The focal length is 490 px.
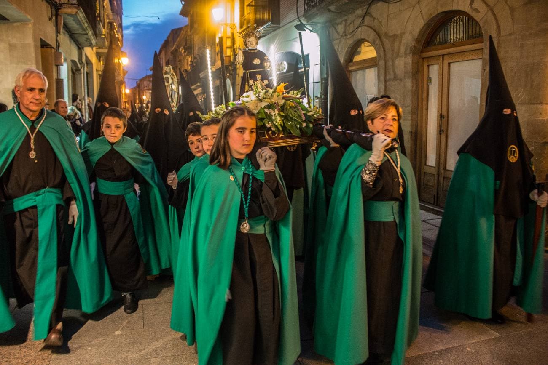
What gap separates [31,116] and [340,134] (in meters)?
2.52

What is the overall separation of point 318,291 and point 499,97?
2195mm

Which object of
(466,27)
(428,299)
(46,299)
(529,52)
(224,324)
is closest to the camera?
(224,324)

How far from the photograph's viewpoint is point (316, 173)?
4.51 metres

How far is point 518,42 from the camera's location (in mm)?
6574

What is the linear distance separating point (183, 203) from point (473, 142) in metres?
2.55

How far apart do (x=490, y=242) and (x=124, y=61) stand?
31.7 meters

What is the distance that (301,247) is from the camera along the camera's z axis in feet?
19.7

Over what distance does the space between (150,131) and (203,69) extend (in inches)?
1194

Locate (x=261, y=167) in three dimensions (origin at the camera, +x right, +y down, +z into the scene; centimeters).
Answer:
(-7, -9, 301)

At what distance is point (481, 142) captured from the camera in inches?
162

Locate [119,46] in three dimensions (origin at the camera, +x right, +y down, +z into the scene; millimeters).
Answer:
(-10554, -9330, 33250)

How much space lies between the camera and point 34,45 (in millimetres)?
9594

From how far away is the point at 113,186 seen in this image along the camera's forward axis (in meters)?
4.72

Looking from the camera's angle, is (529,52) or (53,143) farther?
(529,52)

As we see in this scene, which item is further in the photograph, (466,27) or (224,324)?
(466,27)

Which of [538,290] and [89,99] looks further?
[89,99]

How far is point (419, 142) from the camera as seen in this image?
30.2 ft

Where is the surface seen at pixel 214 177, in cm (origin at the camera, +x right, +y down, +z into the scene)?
(-38, -3, 307)

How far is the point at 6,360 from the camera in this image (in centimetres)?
374

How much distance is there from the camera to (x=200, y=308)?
123 inches

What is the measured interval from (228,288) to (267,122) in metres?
1.45

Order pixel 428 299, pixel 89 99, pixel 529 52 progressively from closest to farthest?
pixel 428 299, pixel 529 52, pixel 89 99
